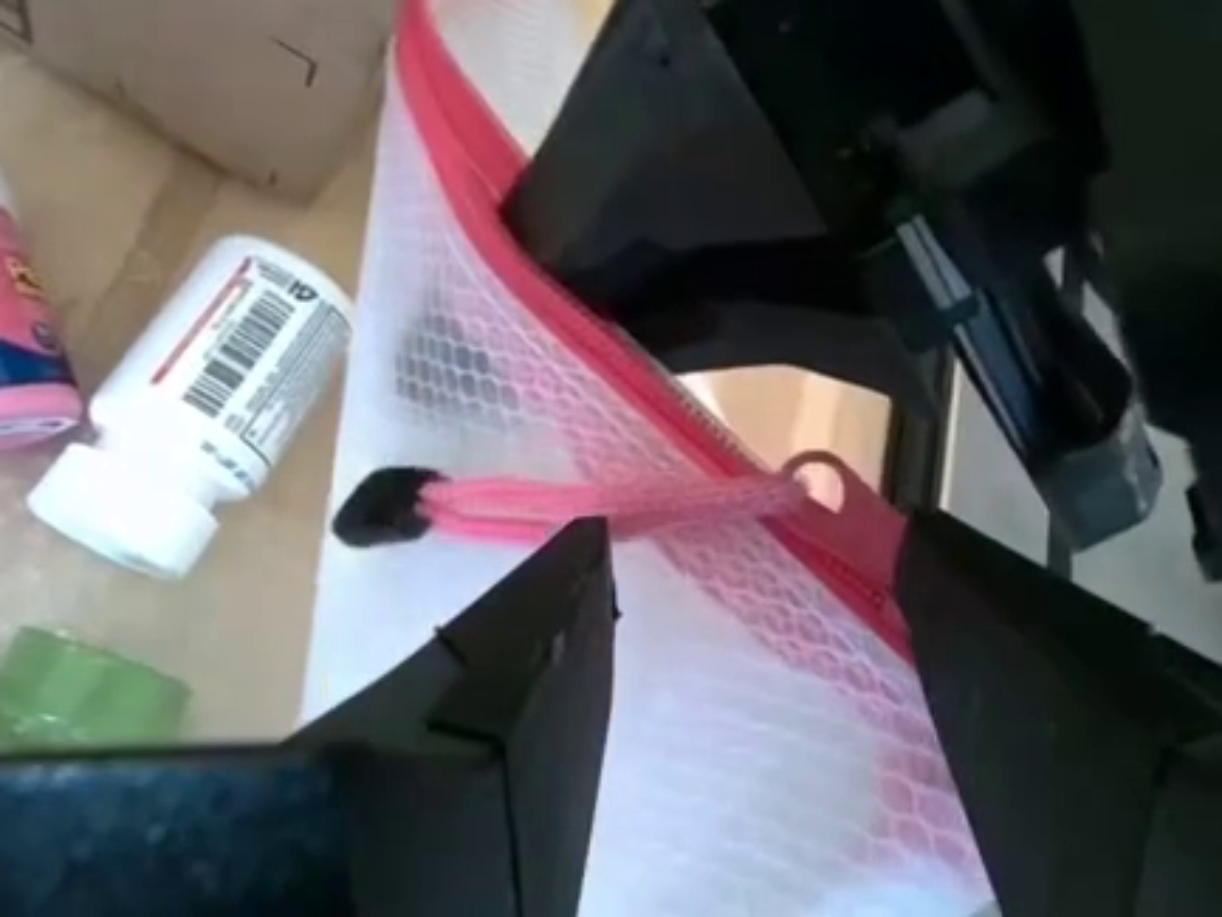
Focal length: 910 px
Q1. Could you estimate how far the white cap at x=125, y=512 is from the camera?
A) 47.7 cm
B) 188.7 cm
C) 94.8 cm
D) 24.0 cm
A1. D

Q2. How big is the white bottle along its longest side?
A) 9.7 cm
B) 5.3 cm
A2. A

